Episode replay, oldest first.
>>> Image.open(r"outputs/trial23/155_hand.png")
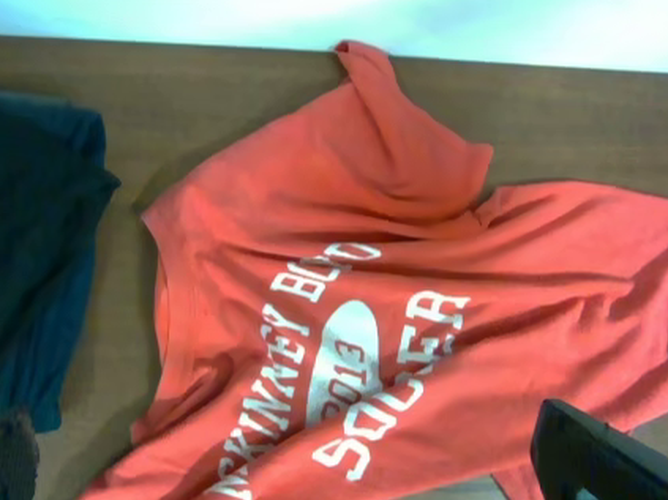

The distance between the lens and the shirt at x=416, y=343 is forty-five centimetres.
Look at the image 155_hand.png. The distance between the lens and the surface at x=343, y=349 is forty-three centimetres.
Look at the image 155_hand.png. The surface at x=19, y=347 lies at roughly thirty-four centimetres from the camera.
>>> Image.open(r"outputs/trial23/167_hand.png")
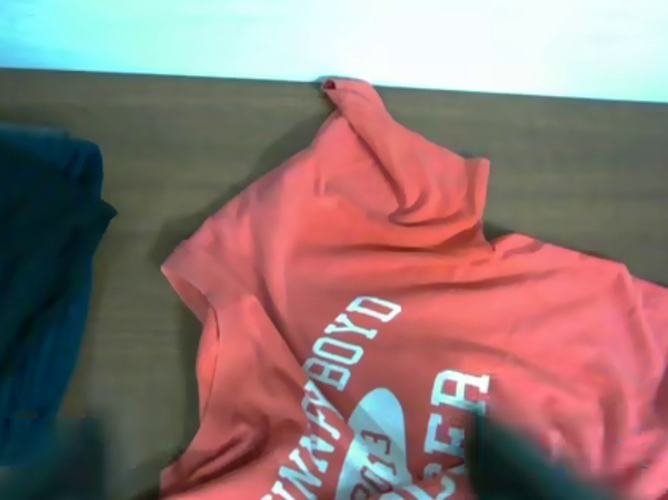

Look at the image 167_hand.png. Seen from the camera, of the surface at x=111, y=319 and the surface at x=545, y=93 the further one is the surface at x=545, y=93.
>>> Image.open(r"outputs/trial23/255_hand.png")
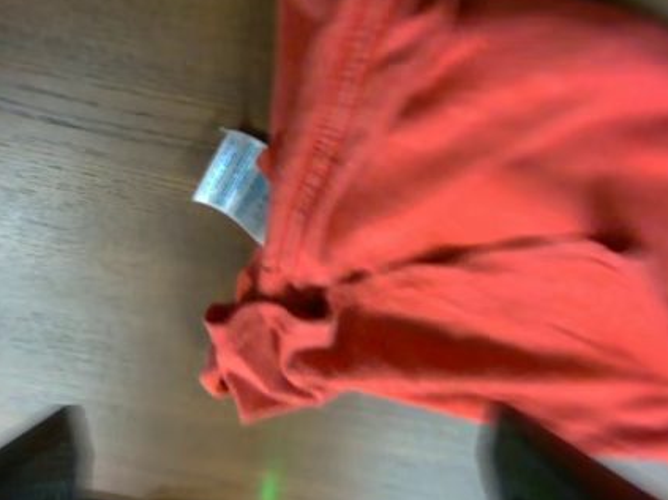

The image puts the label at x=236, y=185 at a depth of twenty-one centimetres.
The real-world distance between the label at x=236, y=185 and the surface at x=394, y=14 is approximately nine centimetres.
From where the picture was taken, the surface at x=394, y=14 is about sixteen centimetres away.
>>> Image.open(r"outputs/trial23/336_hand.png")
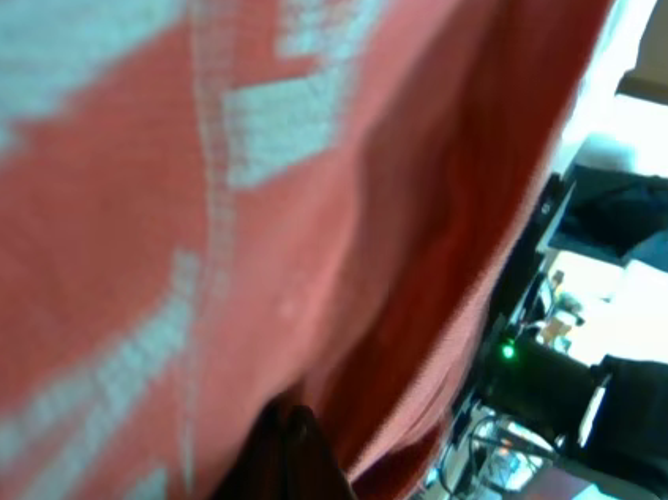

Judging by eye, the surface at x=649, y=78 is eighty-six centimetres from the camera.
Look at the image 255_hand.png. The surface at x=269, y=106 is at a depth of nineteen centimetres.
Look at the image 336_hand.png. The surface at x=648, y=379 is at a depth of thirty-five centimetres.
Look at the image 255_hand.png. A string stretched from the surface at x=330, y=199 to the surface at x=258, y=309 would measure seven centimetres.
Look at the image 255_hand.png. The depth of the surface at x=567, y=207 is twenty-one centimetres.
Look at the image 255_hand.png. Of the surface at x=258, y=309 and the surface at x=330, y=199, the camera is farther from the surface at x=258, y=309.
